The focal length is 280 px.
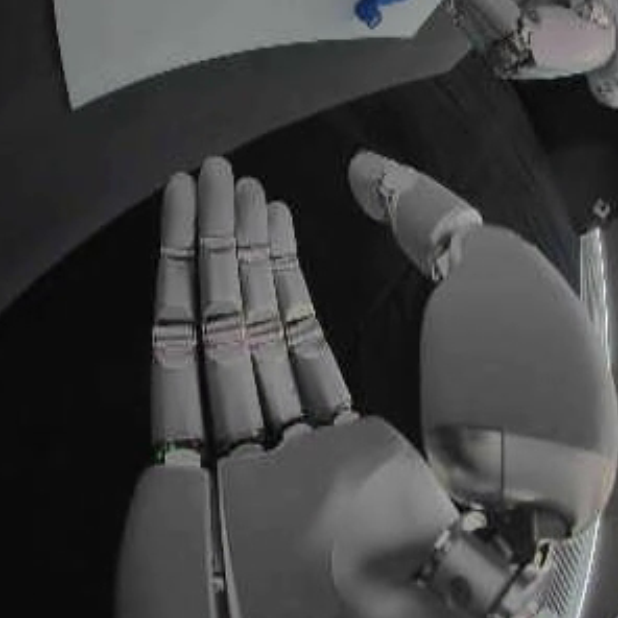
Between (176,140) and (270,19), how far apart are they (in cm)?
11.8

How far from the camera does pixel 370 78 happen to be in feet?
1.221

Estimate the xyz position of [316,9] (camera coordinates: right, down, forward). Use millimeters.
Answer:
(-2, -186, 167)

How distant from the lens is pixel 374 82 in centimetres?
39.4

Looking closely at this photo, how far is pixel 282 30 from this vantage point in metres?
0.170

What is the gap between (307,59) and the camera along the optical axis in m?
0.240

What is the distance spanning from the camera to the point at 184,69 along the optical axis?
156 mm

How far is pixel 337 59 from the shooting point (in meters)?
0.270

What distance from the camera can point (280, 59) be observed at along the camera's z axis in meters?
0.215

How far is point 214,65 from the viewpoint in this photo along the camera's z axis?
0.561ft

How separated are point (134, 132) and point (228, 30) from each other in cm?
9.2

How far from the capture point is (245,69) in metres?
0.198

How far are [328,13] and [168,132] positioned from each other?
15.7 centimetres

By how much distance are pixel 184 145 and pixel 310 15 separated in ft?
0.476

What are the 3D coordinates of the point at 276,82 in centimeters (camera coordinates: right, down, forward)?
(-3.9, -18.1, 24.5)

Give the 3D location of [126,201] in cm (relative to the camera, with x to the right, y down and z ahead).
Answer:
(-17.6, -7.3, 23.0)

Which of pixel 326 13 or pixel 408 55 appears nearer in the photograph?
pixel 326 13

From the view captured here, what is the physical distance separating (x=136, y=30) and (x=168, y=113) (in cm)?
8.4

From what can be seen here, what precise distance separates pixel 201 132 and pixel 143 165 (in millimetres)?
60

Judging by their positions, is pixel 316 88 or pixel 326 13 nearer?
pixel 326 13
